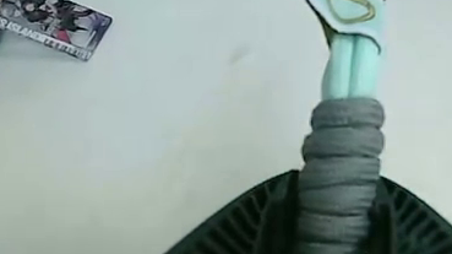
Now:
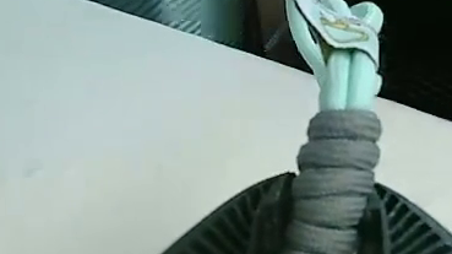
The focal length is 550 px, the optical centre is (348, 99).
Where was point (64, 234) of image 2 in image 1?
[298, 94]
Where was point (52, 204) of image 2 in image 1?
[286, 66]
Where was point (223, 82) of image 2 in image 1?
out of view
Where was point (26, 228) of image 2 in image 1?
[266, 85]
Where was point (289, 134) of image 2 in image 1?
out of view
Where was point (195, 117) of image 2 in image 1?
out of view
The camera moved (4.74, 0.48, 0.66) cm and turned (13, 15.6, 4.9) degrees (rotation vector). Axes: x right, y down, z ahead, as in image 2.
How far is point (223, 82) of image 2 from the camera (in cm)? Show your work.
Same point in image 1: out of view, so can't triangulate
Estimated depth ≈ 48.6 cm
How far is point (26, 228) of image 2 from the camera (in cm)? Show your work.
Same point in image 1: (266, 85)
Lens distortion: small
Corrected for the turn = (266, 85) rotated by (-13, -15.6, -4.9) degrees = (102, 231)
Disparity in x = 102 − 26 = 76 px
Pixels from centre = 102 − 348 = -246 px
Depth = (focal length × move right − pixels from centre × move ahead) / disparity = (550 × 4.74 − (-246) × 0.66) / 76 = (2607 − (-162.36)) / 76 = 2769.36 / 76 = 36.4 cm
